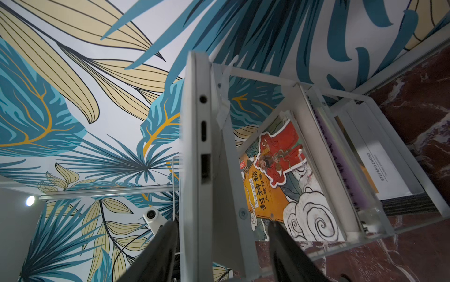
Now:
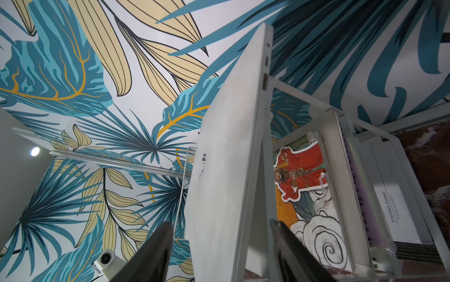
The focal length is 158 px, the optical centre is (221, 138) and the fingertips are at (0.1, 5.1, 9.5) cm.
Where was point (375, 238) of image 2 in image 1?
[361, 201]
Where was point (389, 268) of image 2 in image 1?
[380, 228]
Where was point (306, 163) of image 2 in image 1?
[284, 143]
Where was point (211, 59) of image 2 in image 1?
[170, 63]
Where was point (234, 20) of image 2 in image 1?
[178, 18]
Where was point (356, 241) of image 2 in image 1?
[343, 209]
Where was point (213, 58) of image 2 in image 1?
[170, 62]
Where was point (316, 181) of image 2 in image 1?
[296, 159]
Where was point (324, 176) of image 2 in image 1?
[301, 152]
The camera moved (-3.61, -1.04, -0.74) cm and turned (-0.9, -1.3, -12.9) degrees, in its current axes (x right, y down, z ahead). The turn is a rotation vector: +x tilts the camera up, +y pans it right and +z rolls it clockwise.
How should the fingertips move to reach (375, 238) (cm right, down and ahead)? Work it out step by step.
In image 1: (361, 201)
Lens distortion: small
With the camera's turn undone = (361, 201) rotated by (0.9, 1.3, 12.9) degrees = (349, 230)
Parallax in x = 349 - 375 = -26 px
Pixels from centre = 349 - 221 = 128 px
Depth = (focal length * move right - pixels from centre * move ahead) / parallax = (158 * (-3.61) - 128 * (-0.74)) / (-26) = (-570.38 - (-94.72)) / (-26) = -475.66 / (-26) = 18.3 cm
Right of the camera: about 17.9 cm
Down from the camera: about 10.8 cm
From the fingertips = (right, down, depth) - fingertips = (17.9, 10.8, 18.3) - (0.1, 5.1, 9.5) = (17.8, 5.7, 8.8) cm
Between the fingers? no
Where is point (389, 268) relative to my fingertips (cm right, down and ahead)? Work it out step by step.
In image 1: (380, 228)
Lens distortion: small
With the camera's turn undone = (380, 228) rotated by (0.9, 1.3, 12.9) degrees = (361, 261)
Parallax in x = 361 - 389 = -28 px
Pixels from centre = 361 - 221 = 140 px
Depth = (focal length * move right - pixels from centre * move ahead) / parallax = (158 * (-3.61) - 140 * (-0.74)) / (-28) = (-570.38 - (-103.6)) / (-28) = -466.78 / (-28) = 16.7 cm
Right of the camera: about 17.8 cm
Down from the camera: about 12.8 cm
From the fingertips = (right, down, depth) - fingertips = (17.8, 12.8, 16.7) - (0.1, 5.1, 9.5) = (17.7, 7.7, 7.2) cm
Between the fingers? no
